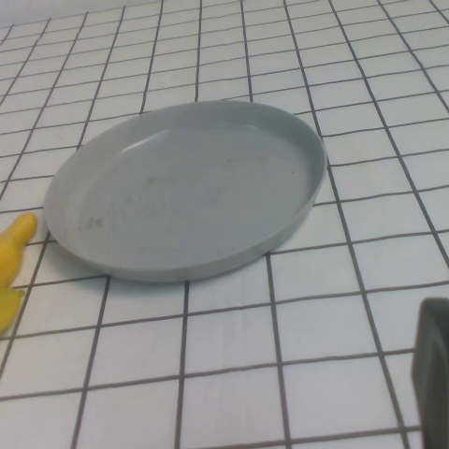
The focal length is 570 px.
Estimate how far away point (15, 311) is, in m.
0.317
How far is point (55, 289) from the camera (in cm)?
34.2
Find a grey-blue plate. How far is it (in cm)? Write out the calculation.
Position in the image: (181, 186)
Edge pixels: (44, 210), (326, 174)
Span in pixels = √((326 - 44)² + (210 - 174)²) = 284 px
Physical span ≈ 18.7 cm
Distance = focal length × physical span / span in pixels = 570 × 18.7 / 284 = 37.5 cm
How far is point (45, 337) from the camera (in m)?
0.314
